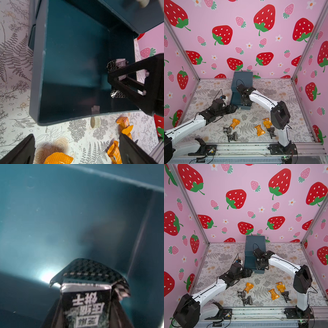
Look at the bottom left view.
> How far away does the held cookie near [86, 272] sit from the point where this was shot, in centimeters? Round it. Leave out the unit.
9
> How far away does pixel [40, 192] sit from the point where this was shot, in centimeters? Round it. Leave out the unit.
14
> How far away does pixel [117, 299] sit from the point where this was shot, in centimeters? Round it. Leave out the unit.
9
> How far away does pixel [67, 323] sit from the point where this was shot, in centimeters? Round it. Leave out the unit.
8
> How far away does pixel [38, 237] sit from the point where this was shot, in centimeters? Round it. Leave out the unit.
15
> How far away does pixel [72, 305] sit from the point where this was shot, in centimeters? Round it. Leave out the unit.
8
